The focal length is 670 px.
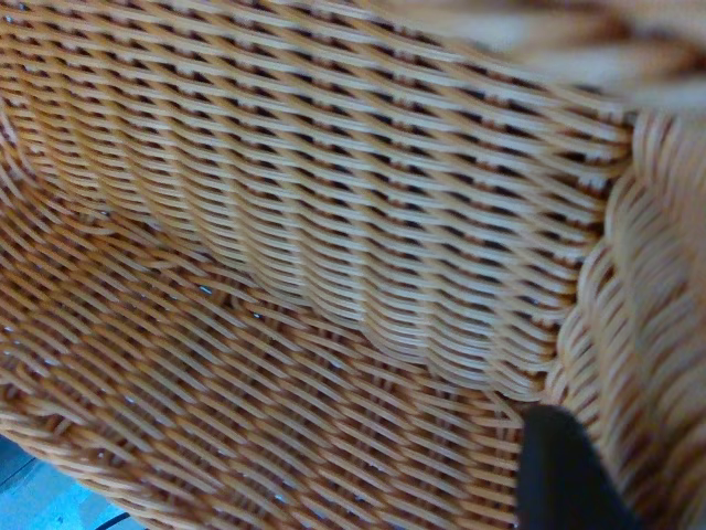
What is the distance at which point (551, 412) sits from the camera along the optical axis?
121mm

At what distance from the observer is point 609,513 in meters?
0.089

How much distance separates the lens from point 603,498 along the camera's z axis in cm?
9.3

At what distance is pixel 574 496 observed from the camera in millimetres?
93
